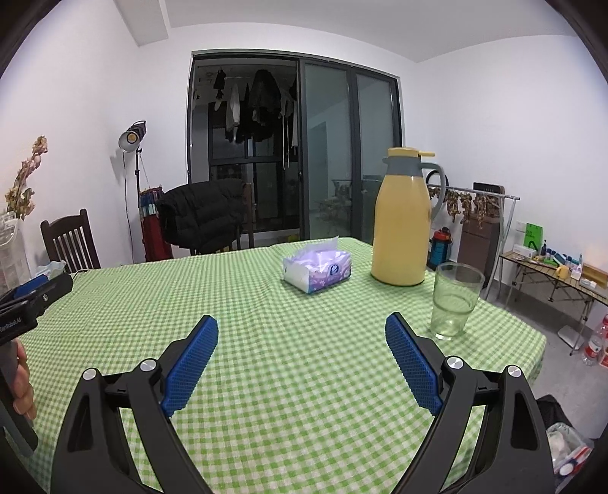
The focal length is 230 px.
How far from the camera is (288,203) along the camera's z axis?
369.8cm

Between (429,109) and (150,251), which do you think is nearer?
(150,251)

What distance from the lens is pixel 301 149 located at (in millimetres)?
2059

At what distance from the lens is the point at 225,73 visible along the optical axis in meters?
2.17

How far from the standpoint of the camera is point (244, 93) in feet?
8.59

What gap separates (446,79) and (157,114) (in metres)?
3.02

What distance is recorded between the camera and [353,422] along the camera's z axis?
19.3 cm

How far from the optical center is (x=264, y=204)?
3.74 meters

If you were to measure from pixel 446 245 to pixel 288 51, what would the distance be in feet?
8.55

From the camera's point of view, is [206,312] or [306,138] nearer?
[206,312]

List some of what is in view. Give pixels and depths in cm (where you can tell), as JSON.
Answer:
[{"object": "yellow jug", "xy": [403, 224], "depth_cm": 45.8}, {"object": "empty glass", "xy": [454, 302]}, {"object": "tissue pack", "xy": [317, 272], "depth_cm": 46.5}]

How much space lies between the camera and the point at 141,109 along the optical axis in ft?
4.36

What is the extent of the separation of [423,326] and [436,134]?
2.79 meters

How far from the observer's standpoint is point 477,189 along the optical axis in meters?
1.74

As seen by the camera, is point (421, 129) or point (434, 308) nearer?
point (434, 308)

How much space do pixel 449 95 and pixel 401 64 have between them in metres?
0.72

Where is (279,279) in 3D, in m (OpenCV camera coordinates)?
(-0.052, 0.064, 0.533)

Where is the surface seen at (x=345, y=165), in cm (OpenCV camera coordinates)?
(44.0, -87.6, 225.4)
